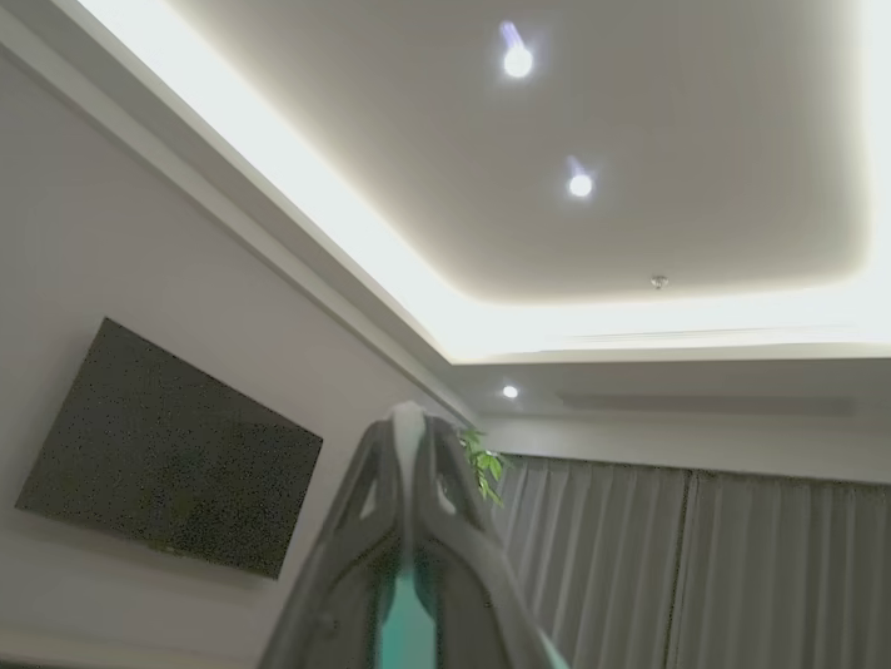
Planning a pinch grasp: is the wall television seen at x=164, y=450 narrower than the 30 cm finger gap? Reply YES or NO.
NO
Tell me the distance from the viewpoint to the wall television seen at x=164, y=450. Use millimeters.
~2341 mm
